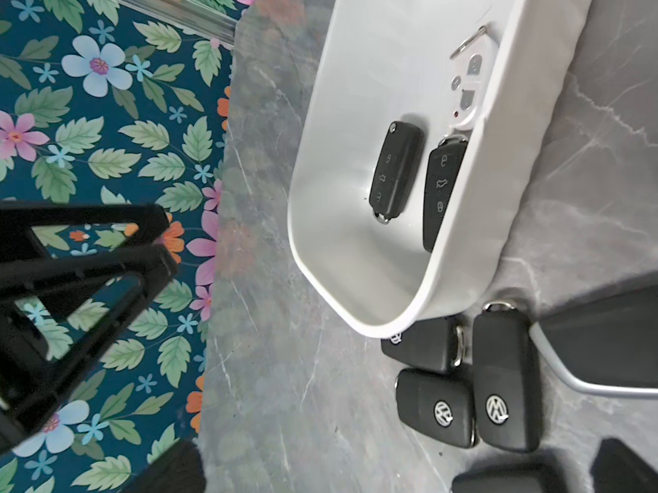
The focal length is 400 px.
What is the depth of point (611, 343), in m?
0.167
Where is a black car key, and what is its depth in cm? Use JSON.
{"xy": [433, 399], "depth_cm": 23.0}
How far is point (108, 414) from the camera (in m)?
0.633
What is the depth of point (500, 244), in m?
0.212
